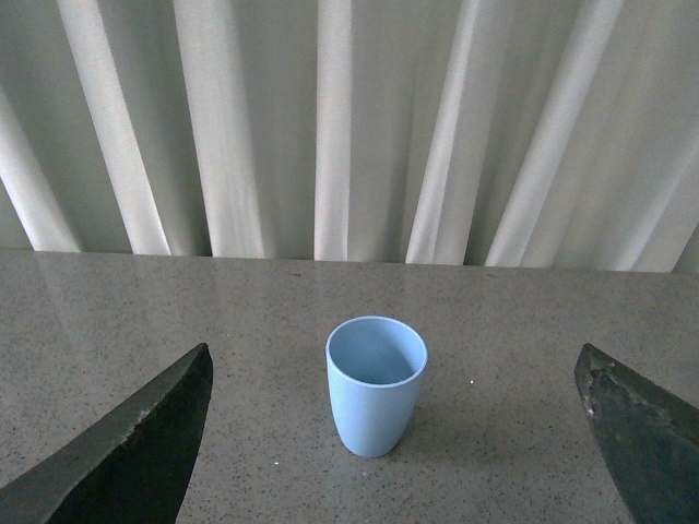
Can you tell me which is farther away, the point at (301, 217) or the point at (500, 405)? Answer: point at (301, 217)
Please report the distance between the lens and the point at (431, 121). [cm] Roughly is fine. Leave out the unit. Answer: 56
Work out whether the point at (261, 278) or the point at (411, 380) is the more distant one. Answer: point at (261, 278)
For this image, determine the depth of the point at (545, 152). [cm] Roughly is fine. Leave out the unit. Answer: 54
